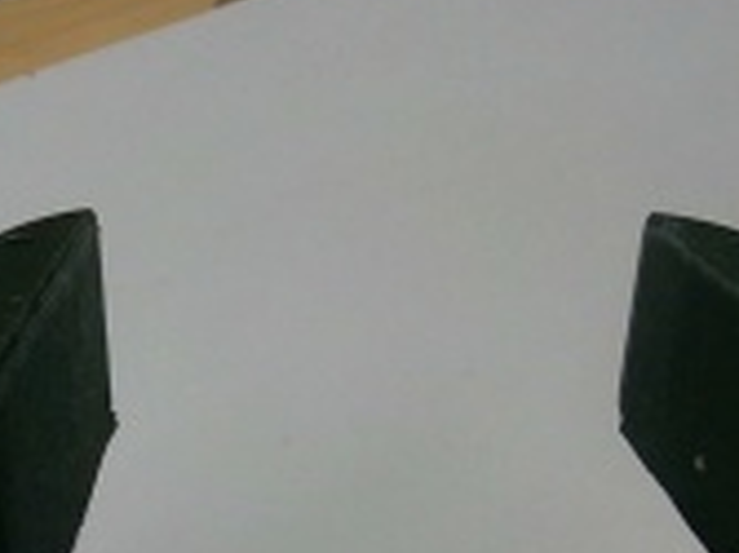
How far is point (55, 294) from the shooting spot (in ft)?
0.296

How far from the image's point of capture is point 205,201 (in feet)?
1.196

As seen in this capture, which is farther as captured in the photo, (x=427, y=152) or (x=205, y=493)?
(x=427, y=152)

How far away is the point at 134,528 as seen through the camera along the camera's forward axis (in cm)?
25.4

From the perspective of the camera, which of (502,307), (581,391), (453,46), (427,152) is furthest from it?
(453,46)

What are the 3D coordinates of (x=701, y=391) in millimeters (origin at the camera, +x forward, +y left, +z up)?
(98, -33, -12)

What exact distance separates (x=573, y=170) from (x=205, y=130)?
6.10 inches

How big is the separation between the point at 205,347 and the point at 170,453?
4.5 cm

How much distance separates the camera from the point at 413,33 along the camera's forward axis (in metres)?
0.488

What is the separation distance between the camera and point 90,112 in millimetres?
400

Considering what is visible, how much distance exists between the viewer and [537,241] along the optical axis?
0.375 metres

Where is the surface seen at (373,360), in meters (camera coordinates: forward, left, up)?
(0.315, -0.001, -0.028)

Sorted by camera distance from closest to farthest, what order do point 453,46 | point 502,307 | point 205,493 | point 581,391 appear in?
point 205,493, point 581,391, point 502,307, point 453,46

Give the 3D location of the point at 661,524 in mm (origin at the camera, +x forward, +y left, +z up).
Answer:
(283, -85, -72)

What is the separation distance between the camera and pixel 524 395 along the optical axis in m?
0.313

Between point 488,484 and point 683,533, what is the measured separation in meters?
0.057

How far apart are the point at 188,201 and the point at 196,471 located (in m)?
0.126

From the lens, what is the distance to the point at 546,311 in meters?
0.345

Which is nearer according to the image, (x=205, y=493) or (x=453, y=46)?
(x=205, y=493)

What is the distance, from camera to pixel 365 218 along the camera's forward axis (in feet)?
1.216

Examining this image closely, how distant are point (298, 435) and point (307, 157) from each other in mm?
145

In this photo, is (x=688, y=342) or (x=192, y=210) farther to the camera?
(x=192, y=210)

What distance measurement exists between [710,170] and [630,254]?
0.264ft
